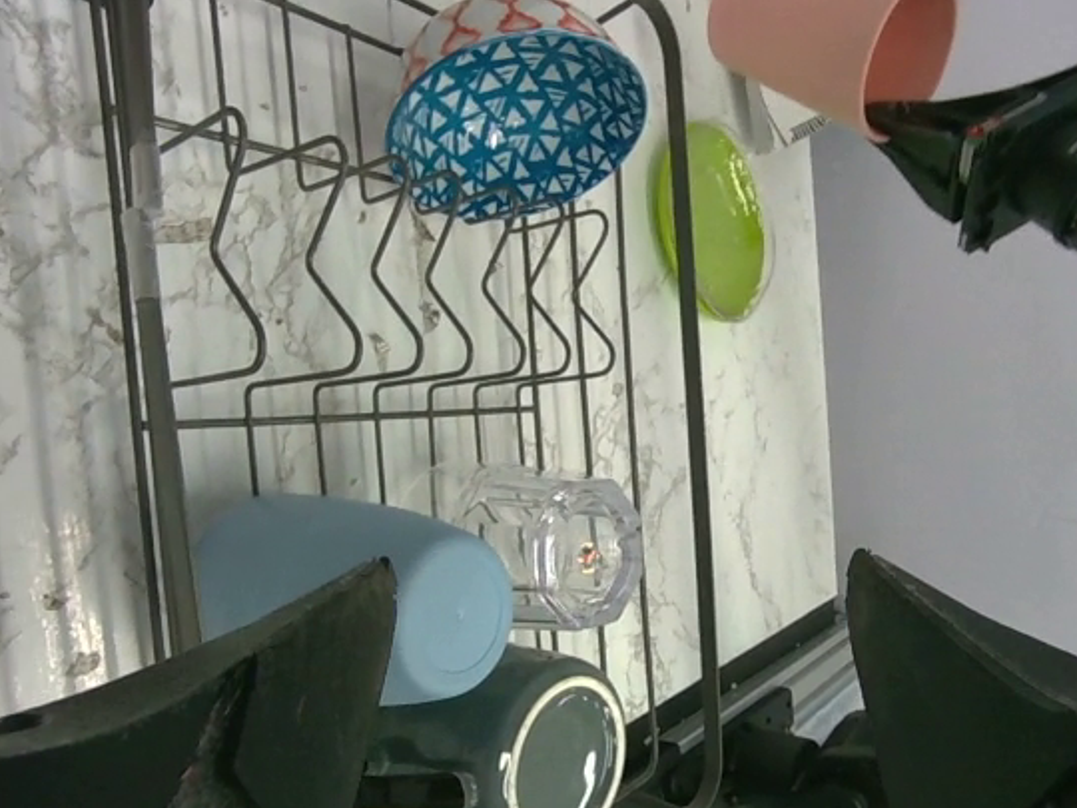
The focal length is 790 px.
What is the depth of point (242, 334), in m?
0.325
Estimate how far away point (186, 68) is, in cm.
30.8
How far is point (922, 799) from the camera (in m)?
0.111
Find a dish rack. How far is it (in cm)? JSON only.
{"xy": [330, 340], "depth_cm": 35.8}
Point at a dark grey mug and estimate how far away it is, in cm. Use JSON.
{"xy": [529, 743], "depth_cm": 30.5}
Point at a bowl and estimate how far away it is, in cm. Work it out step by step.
Location: (521, 106)
Opposite edges: (395, 108), (645, 108)
Size in the image = 645 - 395 = 250 px
True size ≈ 11.0 cm
Depth = focal length * true size / size in the image = 790 * 11.0 / 250 = 34.8 cm
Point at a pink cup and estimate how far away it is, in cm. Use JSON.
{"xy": [840, 54], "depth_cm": 41.8}
